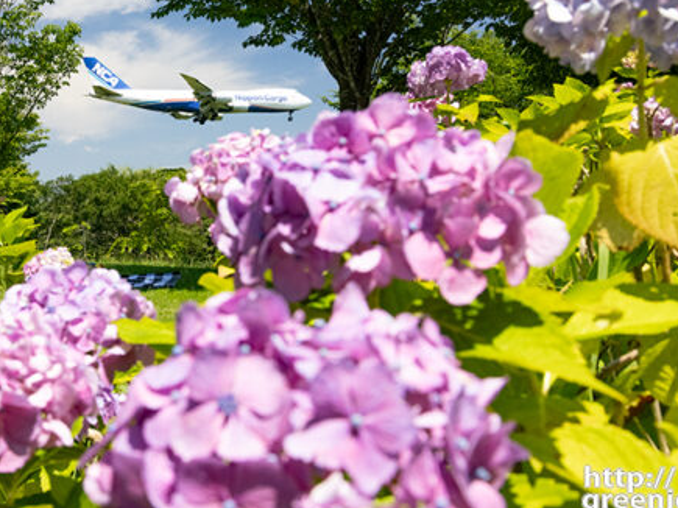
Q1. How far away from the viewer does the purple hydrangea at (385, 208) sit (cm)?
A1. 38.9 cm

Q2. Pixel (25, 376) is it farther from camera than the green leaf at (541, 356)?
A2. yep

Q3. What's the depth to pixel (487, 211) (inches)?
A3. 15.7 in

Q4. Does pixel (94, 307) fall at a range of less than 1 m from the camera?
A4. yep

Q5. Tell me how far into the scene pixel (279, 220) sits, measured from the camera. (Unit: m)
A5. 0.403 m

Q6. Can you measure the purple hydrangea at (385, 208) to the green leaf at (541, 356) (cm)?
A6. 10.3 cm

